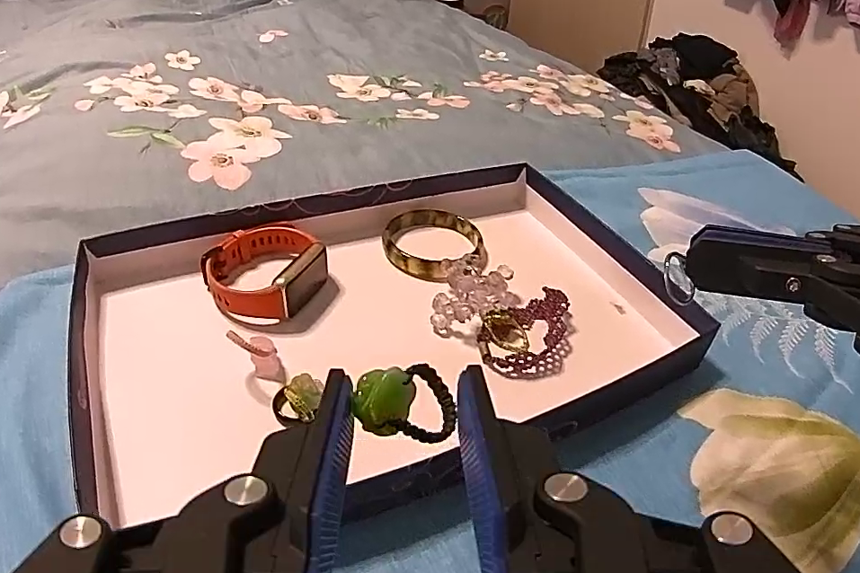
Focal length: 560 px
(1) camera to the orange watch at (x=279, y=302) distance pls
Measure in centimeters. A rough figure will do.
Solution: Its depth is about 27 cm.
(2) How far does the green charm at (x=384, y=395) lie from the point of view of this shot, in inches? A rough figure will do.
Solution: Roughly 5 in from the viewpoint.
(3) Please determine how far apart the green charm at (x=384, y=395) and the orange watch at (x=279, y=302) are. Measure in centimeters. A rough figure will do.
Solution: The distance is about 16 cm.
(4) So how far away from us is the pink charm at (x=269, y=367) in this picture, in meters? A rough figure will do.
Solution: About 0.25 m from the camera.
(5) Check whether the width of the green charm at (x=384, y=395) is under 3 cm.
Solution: Yes.
